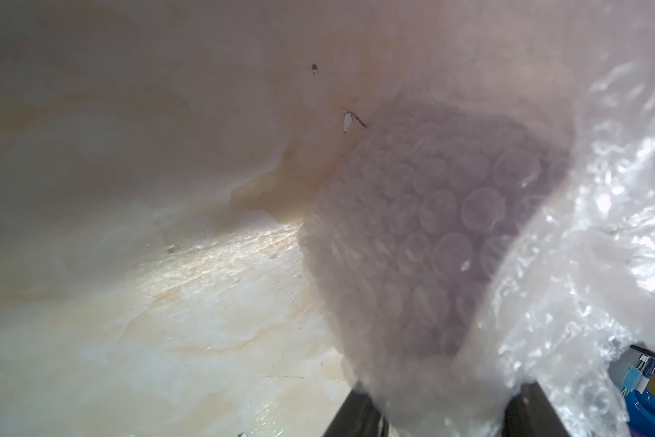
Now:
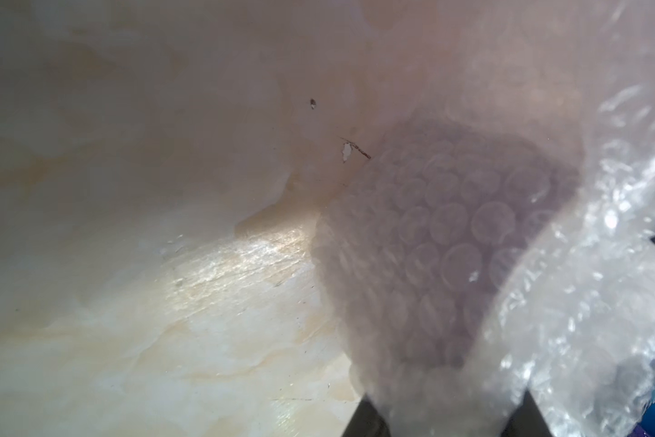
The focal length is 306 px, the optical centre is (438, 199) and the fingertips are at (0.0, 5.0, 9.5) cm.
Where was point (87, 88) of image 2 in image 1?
[79, 33]
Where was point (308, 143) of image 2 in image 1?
[308, 110]
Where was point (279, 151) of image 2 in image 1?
[278, 117]
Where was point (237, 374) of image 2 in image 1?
[229, 349]
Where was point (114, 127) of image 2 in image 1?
[107, 78]
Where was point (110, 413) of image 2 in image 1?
[95, 384]
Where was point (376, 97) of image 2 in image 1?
[378, 67]
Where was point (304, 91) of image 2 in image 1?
[305, 56]
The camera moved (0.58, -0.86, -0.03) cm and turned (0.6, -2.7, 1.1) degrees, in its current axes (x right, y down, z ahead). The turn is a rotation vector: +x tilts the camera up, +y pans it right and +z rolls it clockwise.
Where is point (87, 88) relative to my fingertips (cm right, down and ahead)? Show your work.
In image 1: (79, 33)
Lens distortion: small
With the camera's turn undone = (79, 33) rotated by (-0.6, 2.7, -1.1) degrees = (110, 52)
Parallax in y = 52 - 88 = -36 px
Pixels from centre = 52 - 199 = -147 px
Depth = (focal length × move down - pixels from centre × move ahead) / parallax = (306 × (-0.86) - (-147) × (-0.03)) / (-36) = (-263.16 - 4.41) / (-36) = -267.57 / (-36) = 7.4 cm
Right of the camera ≈ -8.5 cm
Down from the camera ≈ -2.5 cm
Offset = (right, down, depth) - fingertips = (-8.5, -2.5, 7.4) - (0.0, 5.0, 9.5) = (-8.5, -7.5, -2.1) cm
Would the fingertips close on that exact spot? no
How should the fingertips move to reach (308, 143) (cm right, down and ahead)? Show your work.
In image 1: (308, 110)
Lens distortion: small, but non-square pixels can throw off triangulation
Depth ≈ 11.2 cm
Right of the camera ≈ -4.8 cm
Down from the camera ≈ -1.9 cm
Offset = (right, down, depth) - fingertips = (-4.8, -1.9, 11.2) - (0.0, 5.0, 9.5) = (-4.8, -6.9, 1.7) cm
Would the fingertips close on that exact spot? no
